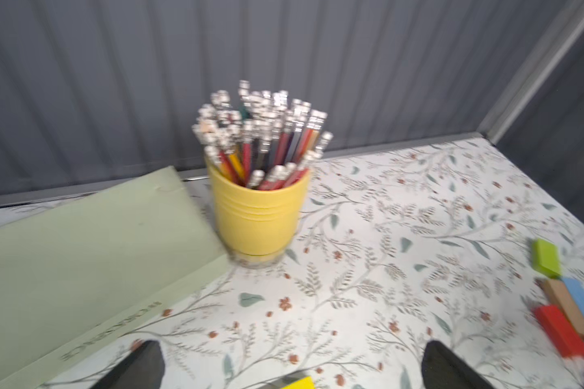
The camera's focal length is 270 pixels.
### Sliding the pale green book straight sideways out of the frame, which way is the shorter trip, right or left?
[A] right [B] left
[B] left

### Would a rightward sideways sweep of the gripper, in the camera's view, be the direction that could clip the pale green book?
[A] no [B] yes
[A] no

